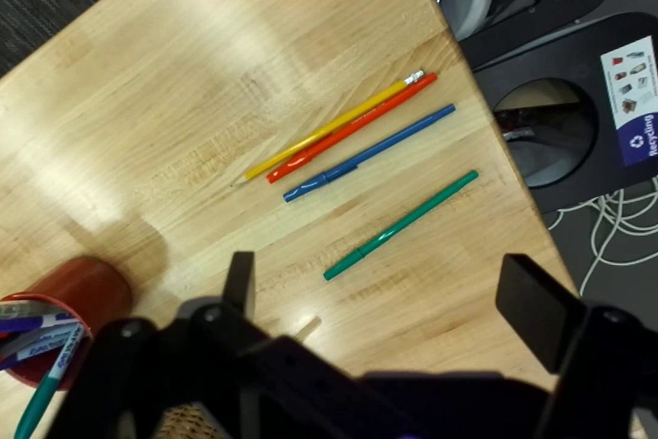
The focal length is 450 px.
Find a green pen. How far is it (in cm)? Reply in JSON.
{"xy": [401, 226], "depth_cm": 37.3}
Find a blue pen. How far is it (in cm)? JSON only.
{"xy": [368, 153], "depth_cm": 35.8}
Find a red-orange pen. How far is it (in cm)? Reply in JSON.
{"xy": [352, 128], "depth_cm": 35.2}
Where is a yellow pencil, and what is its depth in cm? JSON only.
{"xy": [326, 129], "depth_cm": 35.4}
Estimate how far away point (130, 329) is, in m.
0.104
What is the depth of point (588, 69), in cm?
78.0
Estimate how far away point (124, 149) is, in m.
0.377
